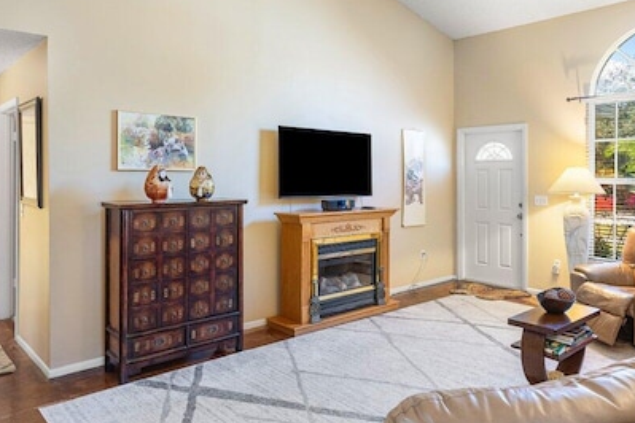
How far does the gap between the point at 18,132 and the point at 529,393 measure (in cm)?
455

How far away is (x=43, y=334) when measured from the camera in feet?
12.9

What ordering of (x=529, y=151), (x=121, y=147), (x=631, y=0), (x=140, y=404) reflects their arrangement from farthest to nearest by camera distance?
(x=529, y=151)
(x=631, y=0)
(x=121, y=147)
(x=140, y=404)

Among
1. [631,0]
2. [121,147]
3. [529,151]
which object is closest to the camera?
[121,147]

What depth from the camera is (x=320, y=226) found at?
15.7 feet

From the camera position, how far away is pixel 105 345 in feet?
13.2

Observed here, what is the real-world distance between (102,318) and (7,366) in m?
0.73

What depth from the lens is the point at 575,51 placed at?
518 centimetres

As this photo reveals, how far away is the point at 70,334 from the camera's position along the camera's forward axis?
153 inches

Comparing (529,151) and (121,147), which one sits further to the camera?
(529,151)

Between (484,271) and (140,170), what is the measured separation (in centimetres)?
426

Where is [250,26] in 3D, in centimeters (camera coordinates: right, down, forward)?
(-59, -168, 461)

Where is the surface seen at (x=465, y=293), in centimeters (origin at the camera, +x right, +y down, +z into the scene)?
(173, 95, 581)

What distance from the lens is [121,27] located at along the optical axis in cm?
392

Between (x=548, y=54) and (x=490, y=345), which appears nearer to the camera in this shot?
(x=490, y=345)

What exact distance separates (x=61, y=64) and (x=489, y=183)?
466cm

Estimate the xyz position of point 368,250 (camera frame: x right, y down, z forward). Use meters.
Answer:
(0.53, 0.39, 5.18)

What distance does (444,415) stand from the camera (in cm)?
98

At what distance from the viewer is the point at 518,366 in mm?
3625

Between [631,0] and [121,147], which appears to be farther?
[631,0]

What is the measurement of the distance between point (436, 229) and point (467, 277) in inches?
30.7

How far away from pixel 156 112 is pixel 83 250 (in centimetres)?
116

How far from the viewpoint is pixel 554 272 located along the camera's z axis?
18.0 ft
